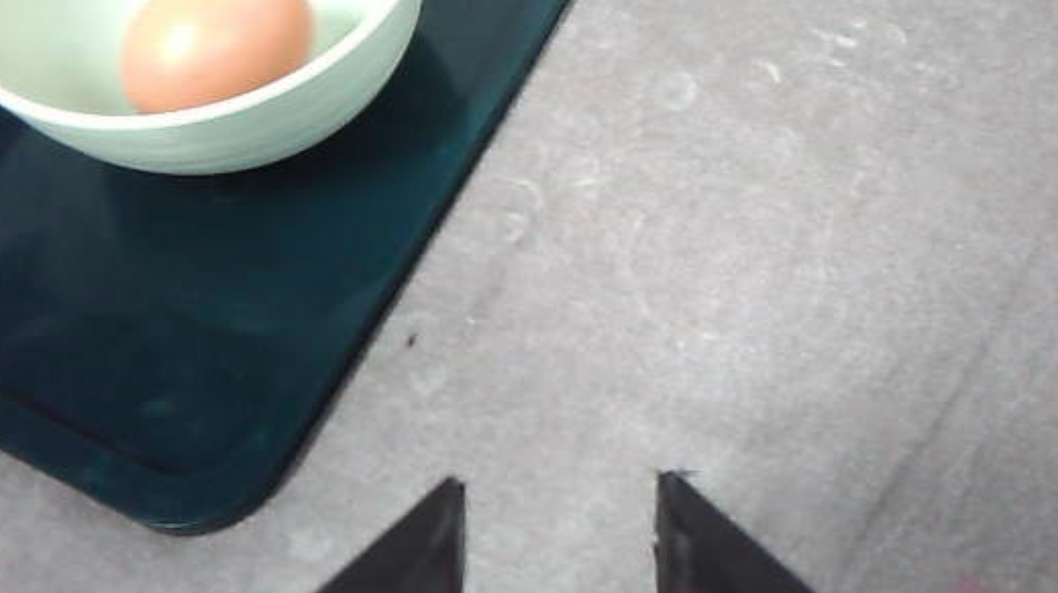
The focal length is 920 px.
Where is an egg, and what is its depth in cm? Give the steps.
Position in the image: (225, 31)
Edges: (120, 59), (306, 4)
Apparent size = sqrt((306 - 120)^2 + (59 - 4)^2) = 194 px
True size: about 5.5 cm
Depth = focal length * true size / apparent size = 920 * 5.5 / 194 = 26.1 cm
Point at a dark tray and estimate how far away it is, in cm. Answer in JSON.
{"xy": [143, 333], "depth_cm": 25.6}
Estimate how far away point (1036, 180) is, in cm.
27.7
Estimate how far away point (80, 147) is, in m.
0.232
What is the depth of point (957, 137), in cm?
28.5
